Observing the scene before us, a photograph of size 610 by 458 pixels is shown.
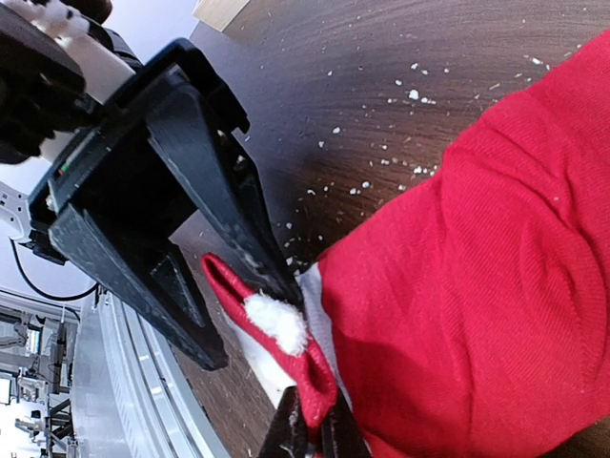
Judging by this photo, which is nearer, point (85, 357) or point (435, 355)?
point (435, 355)

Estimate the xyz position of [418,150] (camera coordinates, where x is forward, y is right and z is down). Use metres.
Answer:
(0.107, 0.038, -0.027)

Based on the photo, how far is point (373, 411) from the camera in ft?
0.263

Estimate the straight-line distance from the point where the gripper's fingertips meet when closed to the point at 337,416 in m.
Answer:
0.023

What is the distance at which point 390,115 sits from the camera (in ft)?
0.399

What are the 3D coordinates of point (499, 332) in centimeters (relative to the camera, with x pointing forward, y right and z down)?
(6.4, 4.5, 2.5)

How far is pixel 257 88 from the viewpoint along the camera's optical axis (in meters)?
0.220

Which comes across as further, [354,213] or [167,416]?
[167,416]

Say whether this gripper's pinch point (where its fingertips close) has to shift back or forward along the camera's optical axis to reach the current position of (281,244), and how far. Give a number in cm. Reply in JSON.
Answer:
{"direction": "forward", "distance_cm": 5.5}

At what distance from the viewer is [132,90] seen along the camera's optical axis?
0.103m

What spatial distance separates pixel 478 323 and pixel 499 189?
3.4 cm

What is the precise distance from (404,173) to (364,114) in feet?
0.126

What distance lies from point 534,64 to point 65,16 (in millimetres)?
186

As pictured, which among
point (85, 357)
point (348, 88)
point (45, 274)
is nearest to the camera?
point (348, 88)

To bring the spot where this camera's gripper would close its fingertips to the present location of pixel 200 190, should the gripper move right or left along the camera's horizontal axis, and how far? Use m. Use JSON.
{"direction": "left", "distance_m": 0.036}

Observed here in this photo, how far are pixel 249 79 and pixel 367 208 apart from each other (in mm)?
177

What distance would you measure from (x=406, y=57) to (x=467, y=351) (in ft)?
0.384

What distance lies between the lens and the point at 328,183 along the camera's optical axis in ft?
0.448

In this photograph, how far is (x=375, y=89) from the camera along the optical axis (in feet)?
0.433

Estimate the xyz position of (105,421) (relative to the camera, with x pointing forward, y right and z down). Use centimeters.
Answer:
(30.6, -26.1, 24.9)

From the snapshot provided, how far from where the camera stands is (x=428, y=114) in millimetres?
108

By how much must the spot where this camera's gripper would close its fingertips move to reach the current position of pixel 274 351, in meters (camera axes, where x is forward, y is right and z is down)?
(-0.002, -0.012, -0.018)

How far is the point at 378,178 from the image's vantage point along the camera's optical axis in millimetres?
117

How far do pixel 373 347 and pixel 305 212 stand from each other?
0.071 metres

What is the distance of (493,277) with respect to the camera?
0.069 m

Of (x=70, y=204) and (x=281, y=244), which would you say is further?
(x=281, y=244)

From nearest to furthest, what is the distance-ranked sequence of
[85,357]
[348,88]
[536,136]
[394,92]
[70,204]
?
[536,136]
[70,204]
[394,92]
[348,88]
[85,357]
